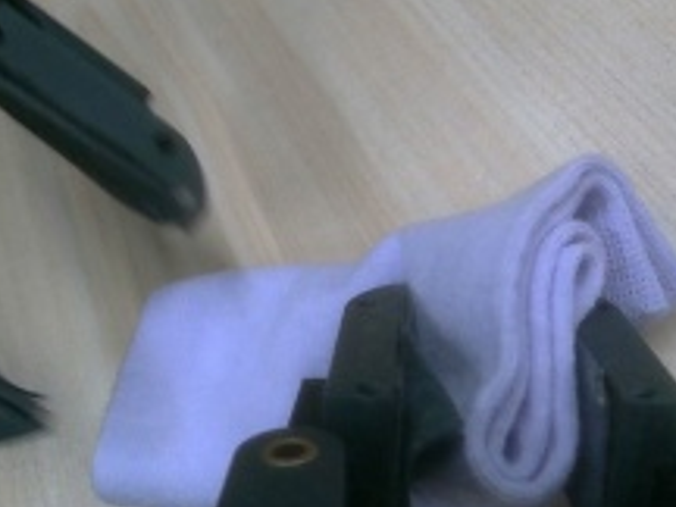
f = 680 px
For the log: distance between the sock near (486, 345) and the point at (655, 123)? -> around 7.1 cm
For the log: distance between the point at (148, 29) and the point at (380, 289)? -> around 12.9 cm
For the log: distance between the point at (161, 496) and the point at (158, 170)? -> around 4.9 cm
